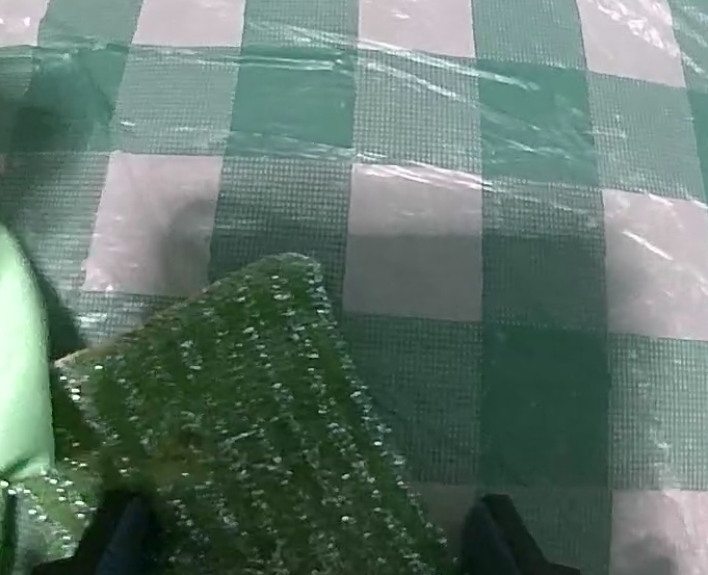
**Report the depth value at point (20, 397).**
11.5 centimeters.

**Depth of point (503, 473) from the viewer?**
12.4 centimeters.

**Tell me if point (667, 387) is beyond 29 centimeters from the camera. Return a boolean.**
False

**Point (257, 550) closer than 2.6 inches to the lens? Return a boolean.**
False

